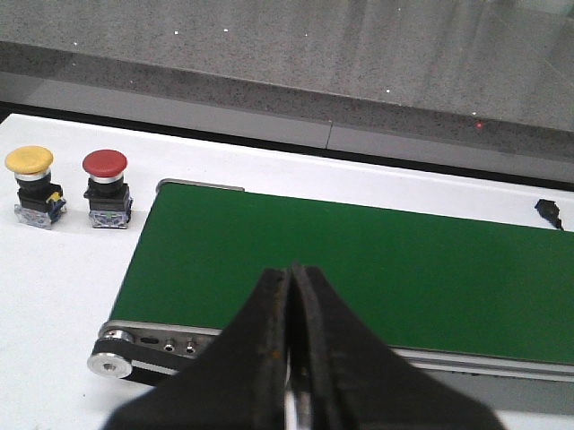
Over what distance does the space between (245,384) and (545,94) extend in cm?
71.8

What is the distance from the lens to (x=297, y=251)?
0.367m

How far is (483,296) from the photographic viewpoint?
0.359m

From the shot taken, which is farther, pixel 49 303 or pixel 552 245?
pixel 552 245

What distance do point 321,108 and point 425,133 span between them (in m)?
0.142

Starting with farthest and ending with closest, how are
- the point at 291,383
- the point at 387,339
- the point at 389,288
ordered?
the point at 389,288
the point at 387,339
the point at 291,383

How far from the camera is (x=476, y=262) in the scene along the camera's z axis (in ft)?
1.272

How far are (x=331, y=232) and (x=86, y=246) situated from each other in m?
0.236

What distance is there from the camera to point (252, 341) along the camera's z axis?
7.8 centimetres

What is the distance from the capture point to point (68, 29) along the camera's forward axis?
572 millimetres

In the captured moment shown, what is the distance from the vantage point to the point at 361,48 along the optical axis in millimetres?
681

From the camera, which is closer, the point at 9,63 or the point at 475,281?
the point at 475,281

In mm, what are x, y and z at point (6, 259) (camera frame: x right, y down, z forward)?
(-254, 58, 401)

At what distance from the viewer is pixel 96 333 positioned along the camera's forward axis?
0.358 meters

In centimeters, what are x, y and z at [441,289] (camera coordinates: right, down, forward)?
(12.4, 7.7, 35.8)

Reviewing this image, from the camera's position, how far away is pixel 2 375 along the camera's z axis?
32.1 cm

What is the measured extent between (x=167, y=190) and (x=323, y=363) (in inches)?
13.75

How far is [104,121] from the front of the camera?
58.7cm

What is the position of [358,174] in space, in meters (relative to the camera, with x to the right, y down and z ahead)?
(0.094, -0.028, 0.586)

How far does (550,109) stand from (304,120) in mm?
337

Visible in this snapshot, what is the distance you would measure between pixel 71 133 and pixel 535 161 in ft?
2.012

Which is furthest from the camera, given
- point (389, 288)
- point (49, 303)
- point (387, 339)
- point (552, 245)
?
point (552, 245)

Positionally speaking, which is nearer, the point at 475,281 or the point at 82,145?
the point at 475,281
